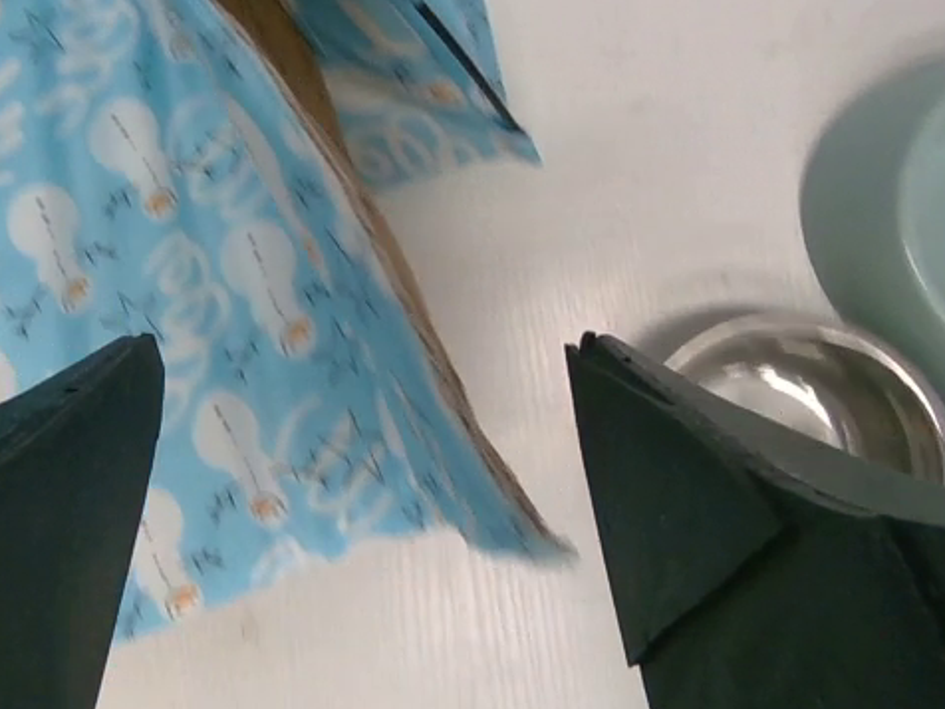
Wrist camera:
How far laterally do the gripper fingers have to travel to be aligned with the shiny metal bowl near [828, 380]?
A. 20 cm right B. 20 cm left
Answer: A. 20 cm right
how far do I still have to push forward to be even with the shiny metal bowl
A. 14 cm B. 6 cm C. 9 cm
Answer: C. 9 cm
